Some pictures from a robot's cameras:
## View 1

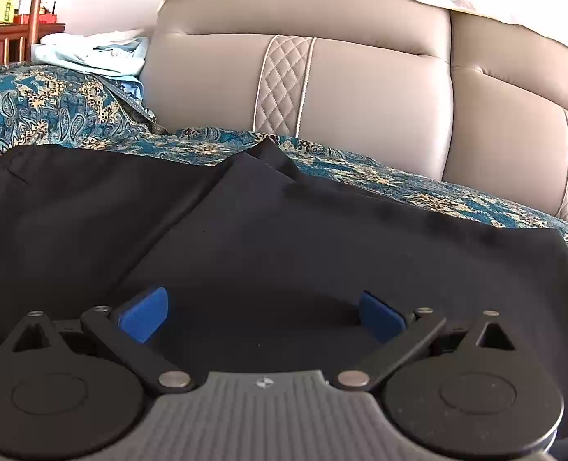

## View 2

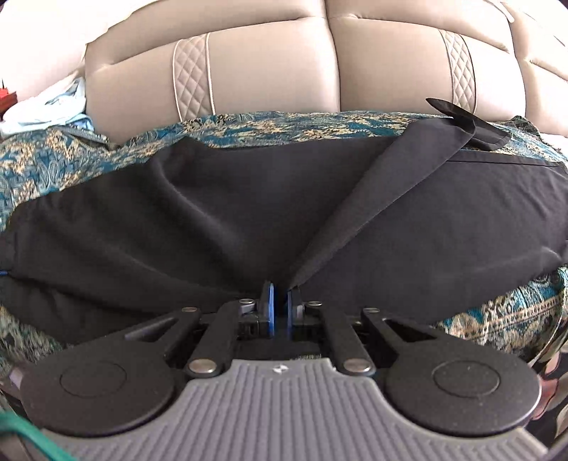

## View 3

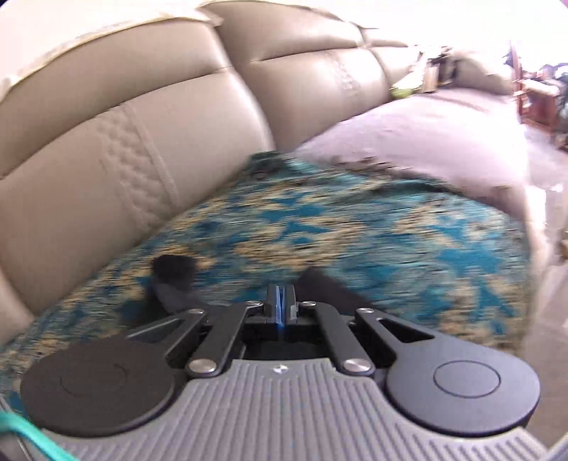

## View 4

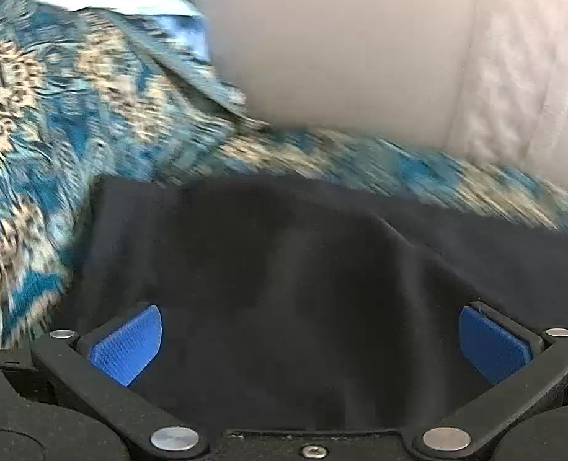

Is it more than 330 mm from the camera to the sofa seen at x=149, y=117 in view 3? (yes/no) Yes
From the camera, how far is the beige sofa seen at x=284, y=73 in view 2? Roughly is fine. 508 mm
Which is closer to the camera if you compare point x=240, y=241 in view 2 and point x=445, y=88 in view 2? Point x=240, y=241 in view 2
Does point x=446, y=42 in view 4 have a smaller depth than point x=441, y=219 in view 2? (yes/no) No
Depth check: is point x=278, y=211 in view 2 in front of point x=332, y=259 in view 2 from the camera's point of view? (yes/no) No
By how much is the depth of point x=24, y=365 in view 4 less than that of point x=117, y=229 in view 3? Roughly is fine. 306 mm
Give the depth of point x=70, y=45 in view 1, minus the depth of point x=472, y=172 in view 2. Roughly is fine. 276 mm
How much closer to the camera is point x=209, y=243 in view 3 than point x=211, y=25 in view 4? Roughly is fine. 136 mm
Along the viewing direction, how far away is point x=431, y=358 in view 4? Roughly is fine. 244 mm
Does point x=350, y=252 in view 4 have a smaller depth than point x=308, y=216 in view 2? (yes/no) No
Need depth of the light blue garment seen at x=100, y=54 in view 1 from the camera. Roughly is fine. 514 mm
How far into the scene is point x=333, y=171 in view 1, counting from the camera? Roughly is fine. 348 mm
